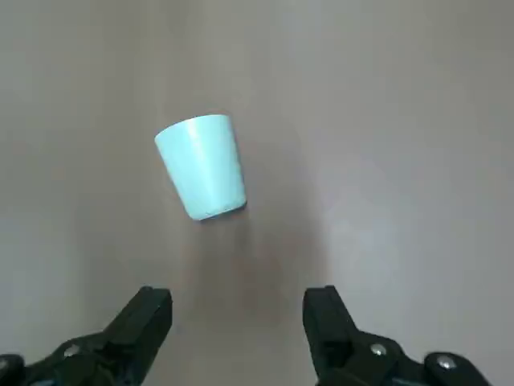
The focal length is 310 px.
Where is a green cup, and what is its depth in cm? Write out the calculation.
Location: (202, 167)
Edges: (188, 119), (221, 214)
Span in the image = sqrt((221 - 188)**2 + (214 - 119)**2) = 101 px
Actual span ~ 8.8 cm
Distance from the camera = focal length * actual span / span in the image = 310 * 8.8 / 101 = 27.0 cm
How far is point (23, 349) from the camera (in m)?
0.341
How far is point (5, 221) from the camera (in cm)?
36.2
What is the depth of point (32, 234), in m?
0.355
